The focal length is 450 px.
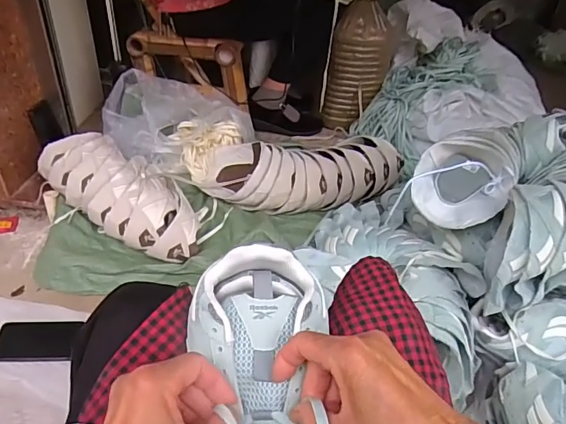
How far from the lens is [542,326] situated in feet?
2.439

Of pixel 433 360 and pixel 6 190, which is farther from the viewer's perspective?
pixel 6 190

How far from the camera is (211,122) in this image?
1.150 m

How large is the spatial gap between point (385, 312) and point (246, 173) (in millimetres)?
726

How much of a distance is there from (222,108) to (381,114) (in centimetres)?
44.5

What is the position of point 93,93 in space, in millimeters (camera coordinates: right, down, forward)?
(-569, -355, 1356)

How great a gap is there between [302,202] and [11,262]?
636mm

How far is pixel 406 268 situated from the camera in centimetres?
80.2

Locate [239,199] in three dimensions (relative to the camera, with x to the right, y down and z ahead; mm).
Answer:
(-98, -27, 1013)

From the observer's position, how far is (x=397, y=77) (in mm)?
1342

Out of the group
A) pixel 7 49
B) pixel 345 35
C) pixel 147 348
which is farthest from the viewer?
pixel 345 35

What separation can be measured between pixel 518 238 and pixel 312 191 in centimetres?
43.8

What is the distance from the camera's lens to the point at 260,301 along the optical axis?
365 mm

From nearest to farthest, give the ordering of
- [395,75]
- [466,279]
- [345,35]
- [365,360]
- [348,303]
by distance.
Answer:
[365,360], [348,303], [466,279], [345,35], [395,75]

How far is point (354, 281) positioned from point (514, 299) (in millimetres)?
423

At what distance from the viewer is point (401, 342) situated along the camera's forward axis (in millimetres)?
379

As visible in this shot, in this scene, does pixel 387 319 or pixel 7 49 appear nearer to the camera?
pixel 387 319

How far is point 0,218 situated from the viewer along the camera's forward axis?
102.3cm

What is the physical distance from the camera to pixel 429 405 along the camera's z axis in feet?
0.912

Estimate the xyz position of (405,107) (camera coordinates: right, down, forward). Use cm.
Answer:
(33.0, -28.2, 120.9)

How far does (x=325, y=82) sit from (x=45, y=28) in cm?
72.0

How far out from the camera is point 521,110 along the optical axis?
1.200 meters

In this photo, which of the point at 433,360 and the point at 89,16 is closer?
the point at 433,360
